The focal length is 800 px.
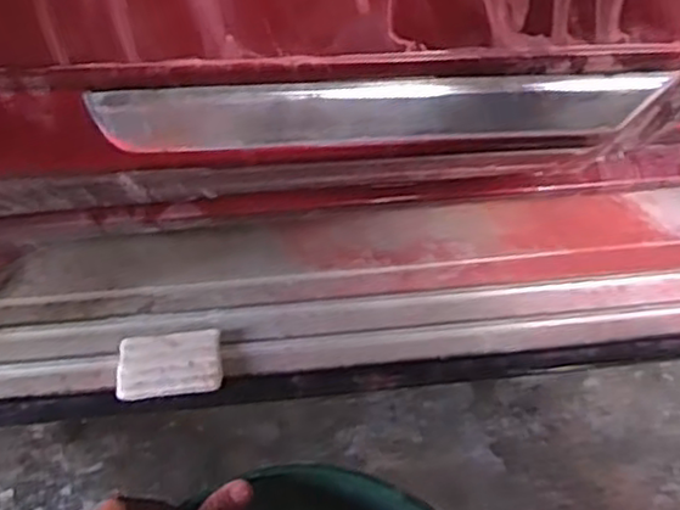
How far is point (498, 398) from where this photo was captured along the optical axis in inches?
39.06

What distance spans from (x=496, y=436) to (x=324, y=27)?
2.312 ft

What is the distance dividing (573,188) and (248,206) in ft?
0.74

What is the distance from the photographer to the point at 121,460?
95.9 centimetres

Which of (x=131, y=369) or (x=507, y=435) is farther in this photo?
(x=507, y=435)

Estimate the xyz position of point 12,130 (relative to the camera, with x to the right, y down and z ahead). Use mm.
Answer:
(-159, -61, 384)

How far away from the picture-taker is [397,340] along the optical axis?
645 millimetres

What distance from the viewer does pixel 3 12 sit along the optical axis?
345 millimetres

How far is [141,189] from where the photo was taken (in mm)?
441

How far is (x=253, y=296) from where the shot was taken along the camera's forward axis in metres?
0.66

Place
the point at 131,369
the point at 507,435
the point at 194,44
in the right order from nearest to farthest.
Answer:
the point at 194,44, the point at 131,369, the point at 507,435

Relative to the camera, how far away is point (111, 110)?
38.1 cm

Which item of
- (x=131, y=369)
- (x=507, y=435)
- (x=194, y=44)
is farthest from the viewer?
(x=507, y=435)

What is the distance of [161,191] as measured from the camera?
44.8 cm

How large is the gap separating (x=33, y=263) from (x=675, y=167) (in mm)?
503

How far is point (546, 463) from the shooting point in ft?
3.14

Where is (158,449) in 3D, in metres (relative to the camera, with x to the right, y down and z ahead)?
(-0.210, 0.220, 0.961)

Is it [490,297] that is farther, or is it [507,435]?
[507,435]

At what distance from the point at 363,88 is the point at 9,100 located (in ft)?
0.56

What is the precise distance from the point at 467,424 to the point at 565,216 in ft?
1.17

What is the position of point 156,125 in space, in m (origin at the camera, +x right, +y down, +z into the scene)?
(-0.090, -0.064, 0.388)

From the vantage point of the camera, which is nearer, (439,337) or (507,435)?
(439,337)

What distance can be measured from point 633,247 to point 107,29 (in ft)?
1.64
